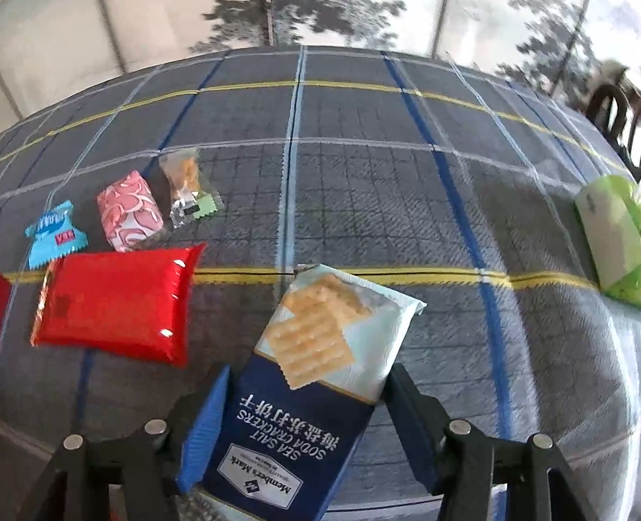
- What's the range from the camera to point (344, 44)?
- about 70.2 centimeters
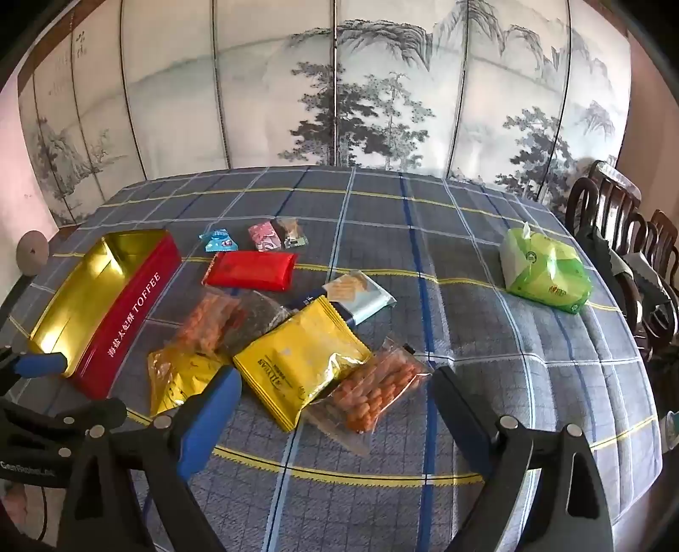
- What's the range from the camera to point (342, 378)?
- about 20.2 centimeters
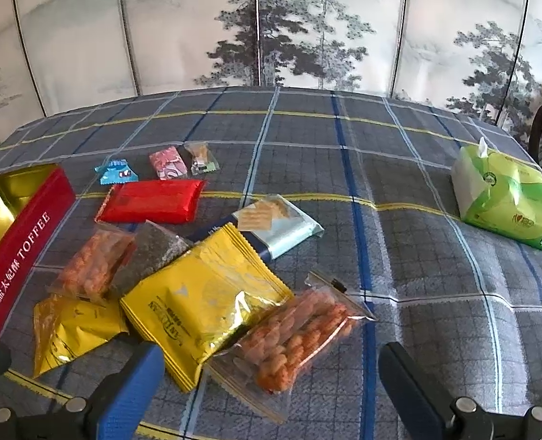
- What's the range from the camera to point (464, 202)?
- about 26.3 centimeters
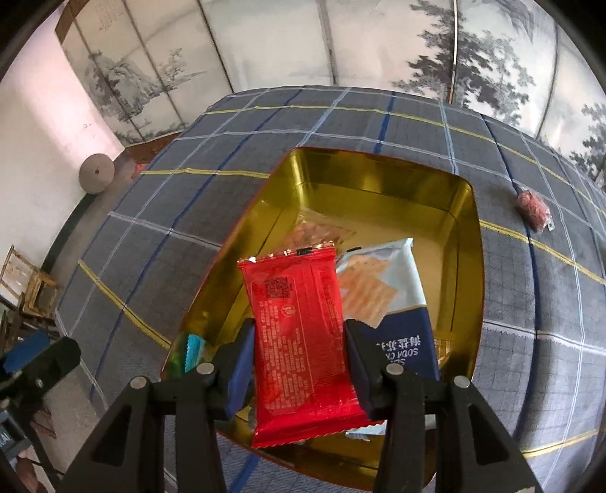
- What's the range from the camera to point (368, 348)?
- about 8.9 centimeters
